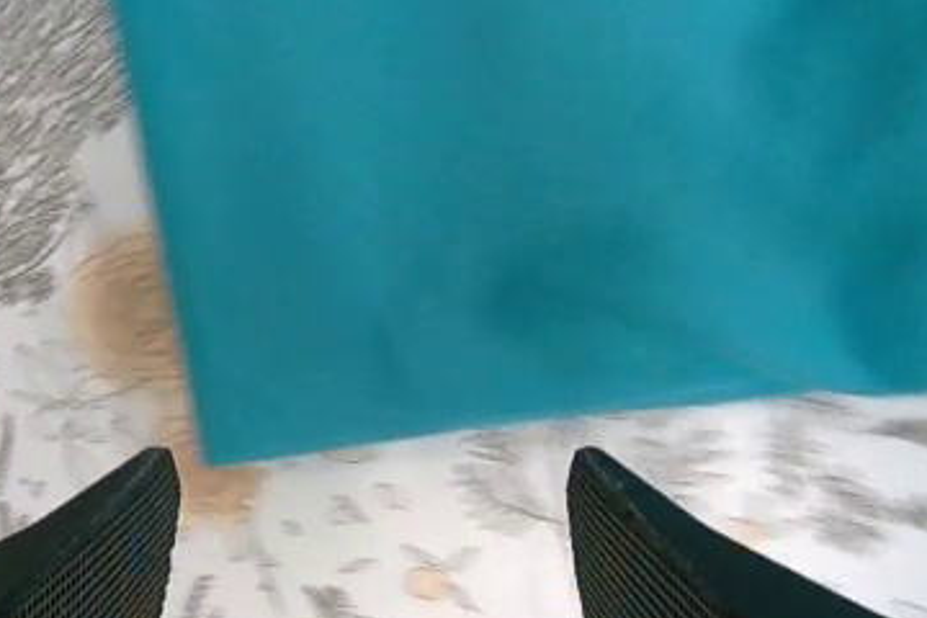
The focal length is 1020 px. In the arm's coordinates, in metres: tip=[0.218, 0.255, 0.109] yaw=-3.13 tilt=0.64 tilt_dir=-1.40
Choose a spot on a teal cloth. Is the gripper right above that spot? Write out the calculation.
Teal cloth: pixel (598, 57)
Spot straight below the gripper: (417, 337)
Error right in the image ≈ 0.037 m
Error up in the image ≈ 0.060 m
Image right, in the arm's axes = (cos(yaw), sin(yaw)) = (cos(-3.13), sin(-3.13)) = (-1.000, -0.012)
Image up, in the arm's axes = (-sin(yaw), cos(yaw)) = (0.012, -1.000)
Move = error right × image right + error up × image up = 0.037 × (-1.000, -0.012) + 0.060 × (0.012, -1.000) = (-0.036, -0.060) m
Target = tip + move = (0.218, 0.255) + (-0.036, -0.060) = (0.182, 0.195) m
Length of the move = √((-0.036)² + (-0.060)²) = 0.070 m
Lined up (within 0.02 m)? 0.070 ≥ 0.02, so no
